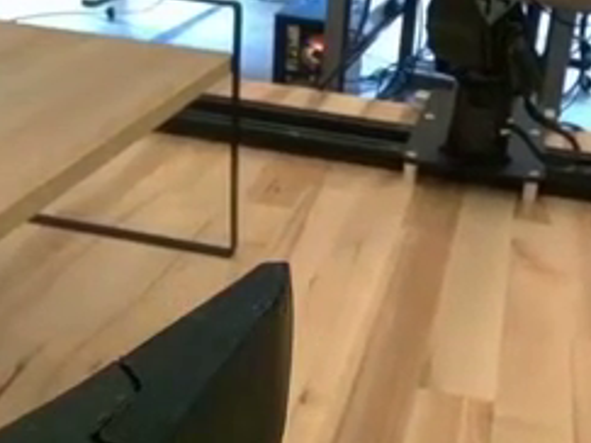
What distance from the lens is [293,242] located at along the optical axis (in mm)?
595

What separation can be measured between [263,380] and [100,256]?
496 millimetres

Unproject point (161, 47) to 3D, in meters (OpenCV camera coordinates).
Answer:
(-0.085, -0.113, 0.513)

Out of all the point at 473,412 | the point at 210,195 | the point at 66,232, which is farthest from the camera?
the point at 210,195

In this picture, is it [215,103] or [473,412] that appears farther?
[215,103]

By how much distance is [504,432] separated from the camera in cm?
42.1

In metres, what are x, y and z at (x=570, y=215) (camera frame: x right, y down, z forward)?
(0.235, -0.005, 0.654)

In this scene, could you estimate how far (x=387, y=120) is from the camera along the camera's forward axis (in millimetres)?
806

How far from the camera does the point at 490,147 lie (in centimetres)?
69.8

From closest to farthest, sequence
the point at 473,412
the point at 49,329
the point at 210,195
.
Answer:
the point at 473,412, the point at 49,329, the point at 210,195

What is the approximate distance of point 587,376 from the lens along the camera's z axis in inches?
18.30

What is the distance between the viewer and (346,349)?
482 millimetres

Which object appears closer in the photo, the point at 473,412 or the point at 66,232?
the point at 473,412

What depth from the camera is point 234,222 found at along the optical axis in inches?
23.13

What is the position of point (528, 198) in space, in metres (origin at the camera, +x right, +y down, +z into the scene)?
(0.204, -0.020, 0.670)

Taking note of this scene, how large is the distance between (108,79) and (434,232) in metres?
0.288

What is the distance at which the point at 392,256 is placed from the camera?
58.3cm

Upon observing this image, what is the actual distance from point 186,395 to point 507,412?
397 mm

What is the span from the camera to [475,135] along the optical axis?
69.3 cm

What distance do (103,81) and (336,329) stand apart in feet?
0.669

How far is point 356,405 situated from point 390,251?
0.172 metres

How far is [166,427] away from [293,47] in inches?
104.36
